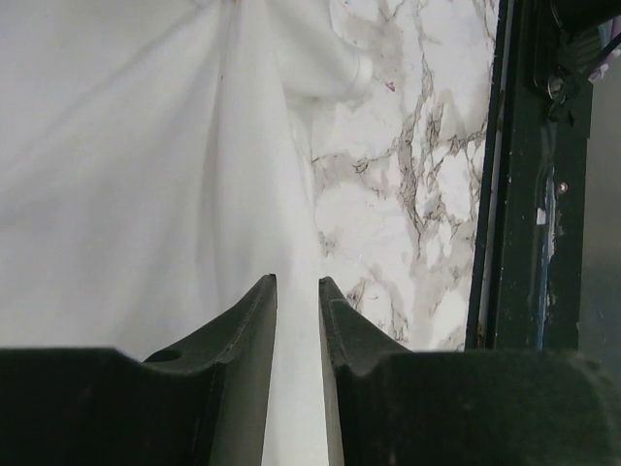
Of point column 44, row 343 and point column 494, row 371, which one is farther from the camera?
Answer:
point column 44, row 343
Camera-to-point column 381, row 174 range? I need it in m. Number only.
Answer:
0.268
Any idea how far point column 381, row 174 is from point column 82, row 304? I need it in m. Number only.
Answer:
0.196
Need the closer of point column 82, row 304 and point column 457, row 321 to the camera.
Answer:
point column 82, row 304
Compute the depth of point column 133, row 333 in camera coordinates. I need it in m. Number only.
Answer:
0.184
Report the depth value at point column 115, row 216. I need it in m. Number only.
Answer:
0.180
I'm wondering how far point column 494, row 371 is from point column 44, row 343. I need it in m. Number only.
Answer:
0.193
